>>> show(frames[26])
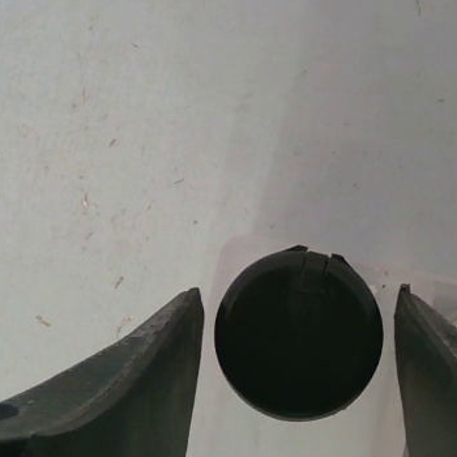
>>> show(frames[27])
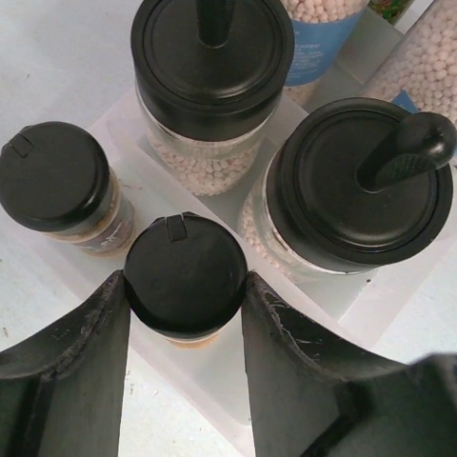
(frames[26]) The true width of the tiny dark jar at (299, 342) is 1.6 in.
